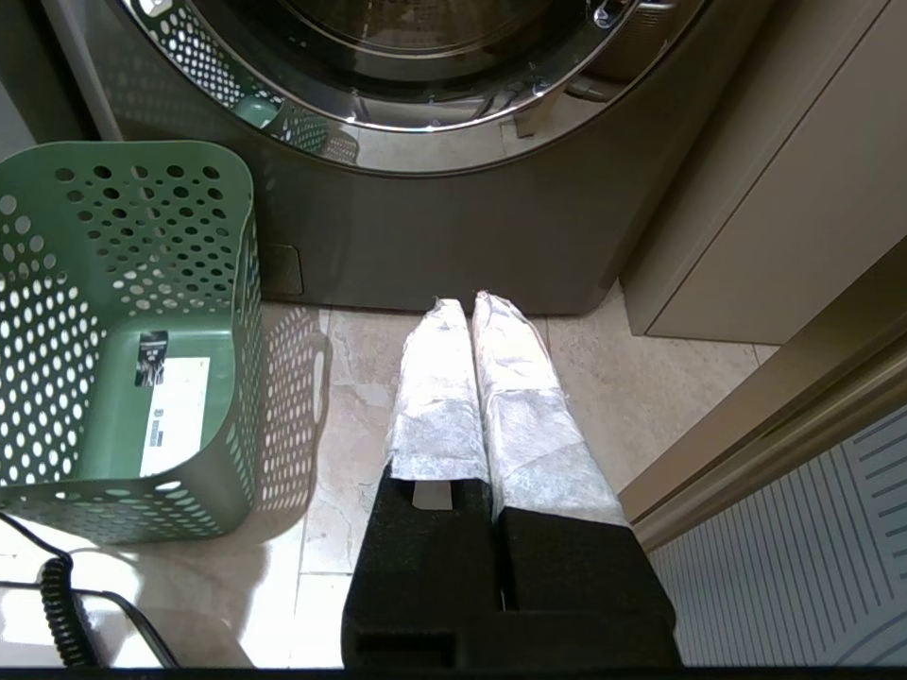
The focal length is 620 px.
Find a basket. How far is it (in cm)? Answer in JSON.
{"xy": [74, 404], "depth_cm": 75.1}
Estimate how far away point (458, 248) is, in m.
0.794
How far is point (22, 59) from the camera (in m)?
0.619
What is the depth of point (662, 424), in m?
0.870
